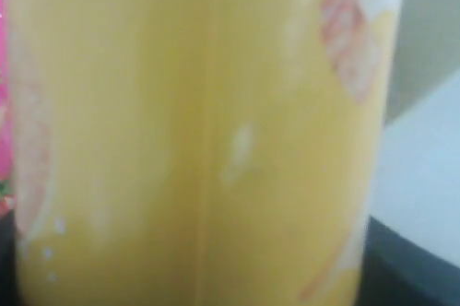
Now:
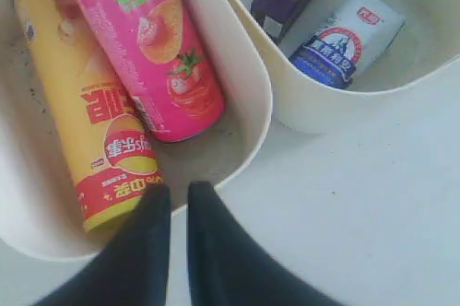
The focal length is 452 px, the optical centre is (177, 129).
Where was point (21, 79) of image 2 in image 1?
out of view
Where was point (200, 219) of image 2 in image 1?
on the gripper
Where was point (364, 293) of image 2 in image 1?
out of view
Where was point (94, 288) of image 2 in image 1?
on the gripper
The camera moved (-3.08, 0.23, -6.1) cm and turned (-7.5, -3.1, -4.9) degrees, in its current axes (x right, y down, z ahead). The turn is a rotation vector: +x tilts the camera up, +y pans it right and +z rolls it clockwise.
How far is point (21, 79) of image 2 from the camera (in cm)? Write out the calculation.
In image 1: out of view, so can't triangulate
Estimated depth ≈ 43.0 cm
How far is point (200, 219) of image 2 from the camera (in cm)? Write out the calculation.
In image 1: it moves with the camera, so can't triangulate
Estimated depth ≈ 10.1 cm
